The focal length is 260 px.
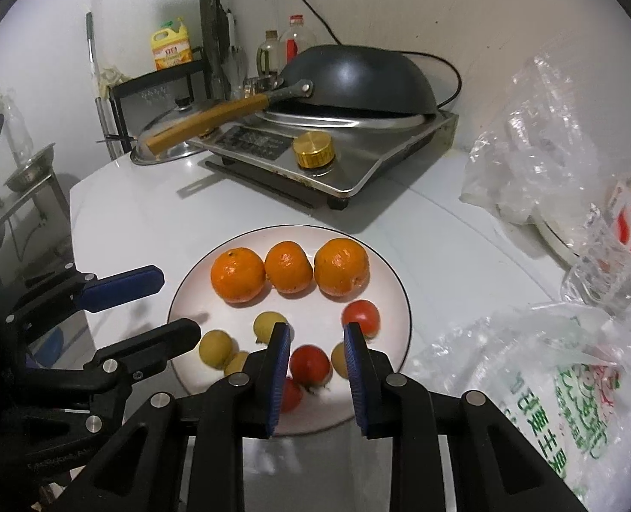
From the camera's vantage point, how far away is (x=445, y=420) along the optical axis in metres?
0.062

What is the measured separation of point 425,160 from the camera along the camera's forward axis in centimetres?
43.0

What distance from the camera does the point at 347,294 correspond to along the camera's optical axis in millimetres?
214

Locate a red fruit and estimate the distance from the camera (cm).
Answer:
[310, 364], 15.1 cm

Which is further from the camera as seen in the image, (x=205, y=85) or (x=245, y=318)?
(x=205, y=85)

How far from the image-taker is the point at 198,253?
26.4cm

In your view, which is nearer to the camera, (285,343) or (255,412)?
(255,412)

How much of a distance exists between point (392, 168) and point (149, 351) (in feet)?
1.329

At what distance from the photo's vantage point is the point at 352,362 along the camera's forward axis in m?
0.095

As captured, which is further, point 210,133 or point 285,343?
point 210,133

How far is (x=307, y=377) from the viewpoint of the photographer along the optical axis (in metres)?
0.148

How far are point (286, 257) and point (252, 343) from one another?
0.069 m

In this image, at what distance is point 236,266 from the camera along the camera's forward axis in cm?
19.0

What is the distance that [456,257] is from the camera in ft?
0.839

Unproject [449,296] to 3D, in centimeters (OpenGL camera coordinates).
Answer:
(12.4, -3.7, -22.1)

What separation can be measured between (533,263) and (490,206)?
110mm

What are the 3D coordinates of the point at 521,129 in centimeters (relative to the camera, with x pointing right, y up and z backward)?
(23.5, 14.5, -20.6)

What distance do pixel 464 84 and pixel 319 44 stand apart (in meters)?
0.405
